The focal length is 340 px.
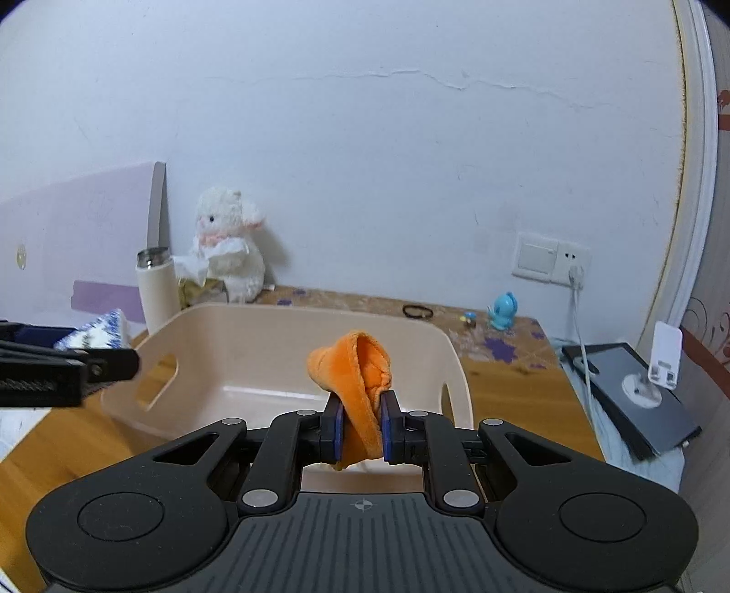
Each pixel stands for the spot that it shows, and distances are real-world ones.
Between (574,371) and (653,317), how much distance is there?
30.8 centimetres

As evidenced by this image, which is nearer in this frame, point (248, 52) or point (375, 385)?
point (375, 385)

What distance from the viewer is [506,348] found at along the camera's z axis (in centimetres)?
55.3

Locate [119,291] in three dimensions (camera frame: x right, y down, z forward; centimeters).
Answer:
(-61.1, -7.1, 68.1)

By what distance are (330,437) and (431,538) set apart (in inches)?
2.00

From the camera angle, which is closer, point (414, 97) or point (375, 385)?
point (375, 385)

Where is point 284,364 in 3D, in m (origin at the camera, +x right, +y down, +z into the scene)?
(-0.097, 0.052, 0.392)

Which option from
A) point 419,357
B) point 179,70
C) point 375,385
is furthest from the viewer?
point 179,70

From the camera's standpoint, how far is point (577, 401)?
0.426 m

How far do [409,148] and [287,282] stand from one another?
381 mm

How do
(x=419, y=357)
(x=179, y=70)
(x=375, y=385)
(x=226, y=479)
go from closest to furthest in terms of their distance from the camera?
(x=226, y=479) → (x=375, y=385) → (x=419, y=357) → (x=179, y=70)

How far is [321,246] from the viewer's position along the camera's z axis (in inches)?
26.72

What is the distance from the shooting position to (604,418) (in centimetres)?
47.3

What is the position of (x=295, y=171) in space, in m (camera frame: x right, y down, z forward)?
(-0.138, -0.292, 0.613)

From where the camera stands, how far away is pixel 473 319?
0.612 meters

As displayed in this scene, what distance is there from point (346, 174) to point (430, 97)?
21.9 cm

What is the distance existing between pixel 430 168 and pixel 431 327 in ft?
1.212

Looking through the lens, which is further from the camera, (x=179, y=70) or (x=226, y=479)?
(x=179, y=70)

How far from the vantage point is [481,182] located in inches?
22.51

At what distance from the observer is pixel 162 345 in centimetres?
31.1

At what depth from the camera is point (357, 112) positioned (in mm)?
546

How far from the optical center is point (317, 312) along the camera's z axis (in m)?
0.365

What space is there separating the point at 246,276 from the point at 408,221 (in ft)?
1.078
